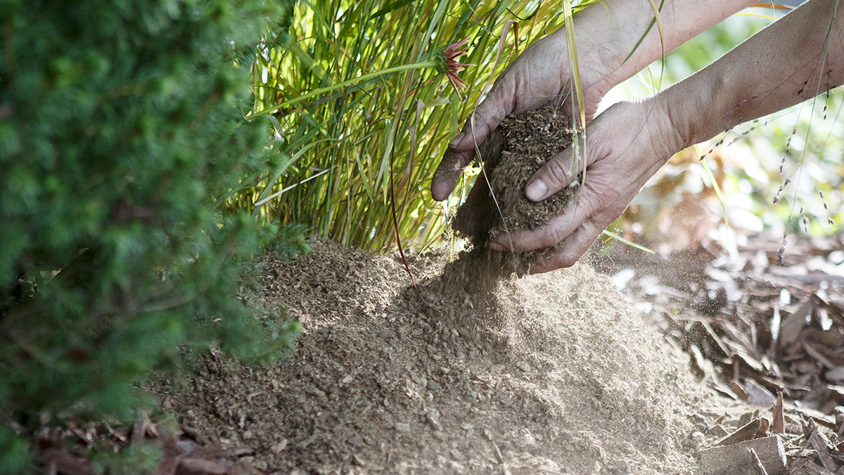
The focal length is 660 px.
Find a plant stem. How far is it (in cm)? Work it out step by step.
Pixel: (347, 83)
Opposite edges: (252, 115), (434, 61)
Apparent span = √((434 − 252)² + (115 − 61)²) = 190 px
Actual span ≈ 16.3 cm
Distance from the camera = focal length × actual span / apparent span = 660 × 16.3 / 190 = 56.6 cm
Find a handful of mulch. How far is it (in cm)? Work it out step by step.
Pixel: (511, 181)
Opposite edges: (488, 257), (544, 105)
Apparent span = √((544 − 488)² + (257 − 105)²) = 162 px
Actual span ≈ 16.6 cm
Distance from the camera = focal length × actual span / apparent span = 660 × 16.6 / 162 = 67.6 cm
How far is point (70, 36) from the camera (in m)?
0.357
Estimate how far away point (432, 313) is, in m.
0.666
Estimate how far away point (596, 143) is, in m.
0.695
